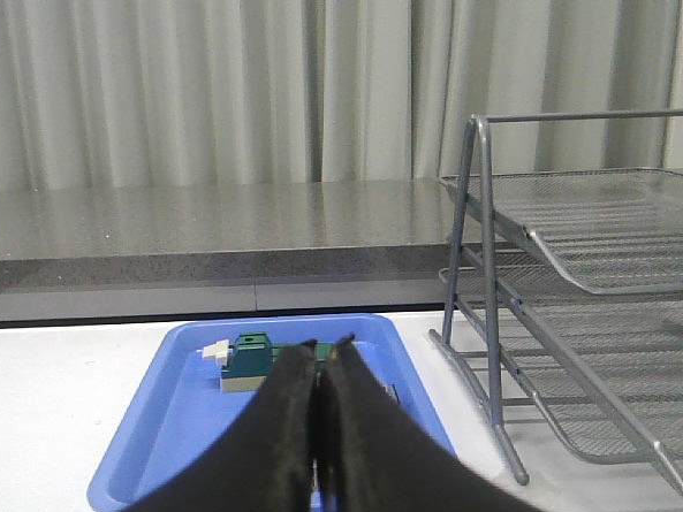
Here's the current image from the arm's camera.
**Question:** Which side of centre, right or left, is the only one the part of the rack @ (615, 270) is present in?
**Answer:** right

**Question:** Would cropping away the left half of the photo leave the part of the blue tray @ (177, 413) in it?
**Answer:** no

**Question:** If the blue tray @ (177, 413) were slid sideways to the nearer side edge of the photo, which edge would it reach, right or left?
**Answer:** left

